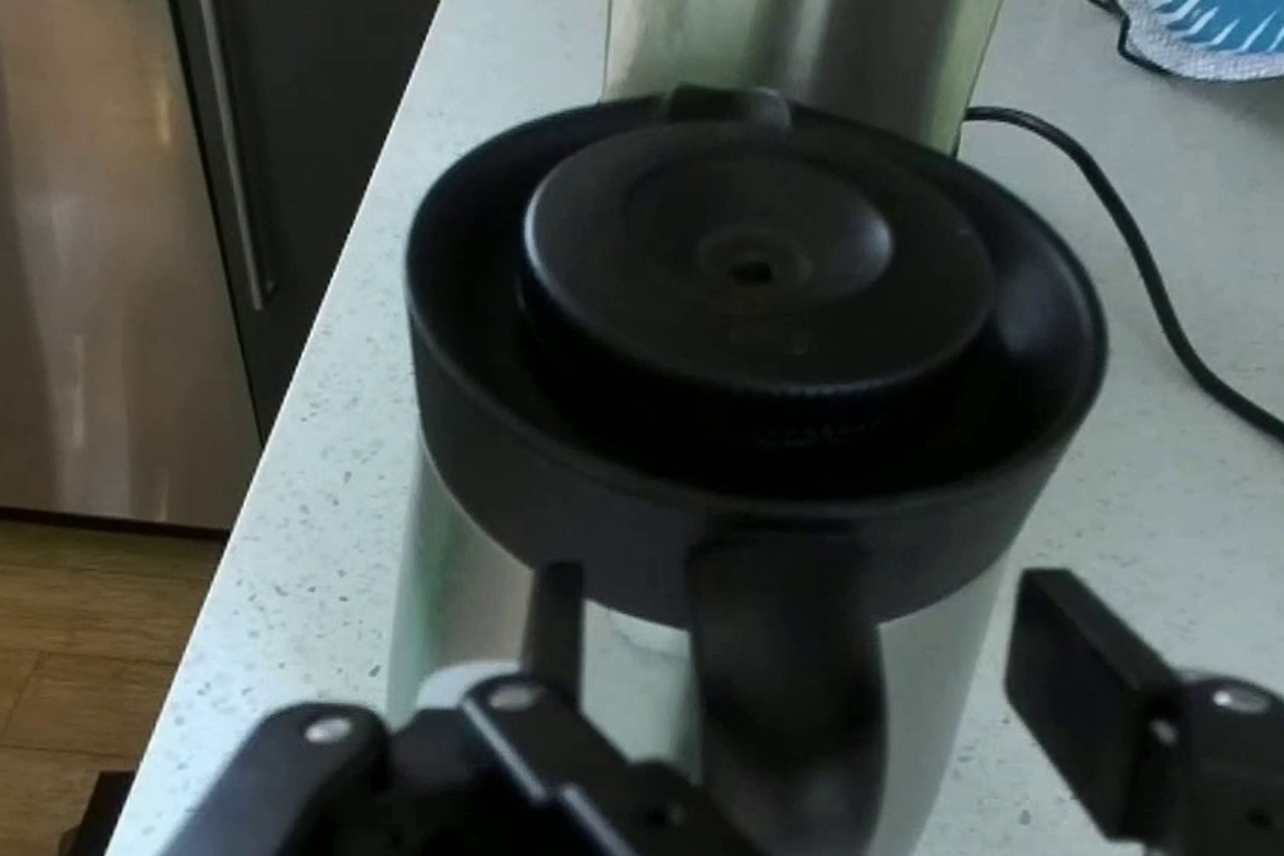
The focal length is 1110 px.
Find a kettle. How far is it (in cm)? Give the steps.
Position in the image: (758, 328)
Endpoints: (411, 344), (1000, 555)
Apparent size = √((1000 - 411)² + (555 - 344)²) = 626 px
Real size ≈ 10.8 cm
Distance from the camera = focal length · real size / apparent size = 1110 · 10.8 / 626 = 19.2 cm
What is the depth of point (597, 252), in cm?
20.0
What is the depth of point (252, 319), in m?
1.187
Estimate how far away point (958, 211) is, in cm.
22.0
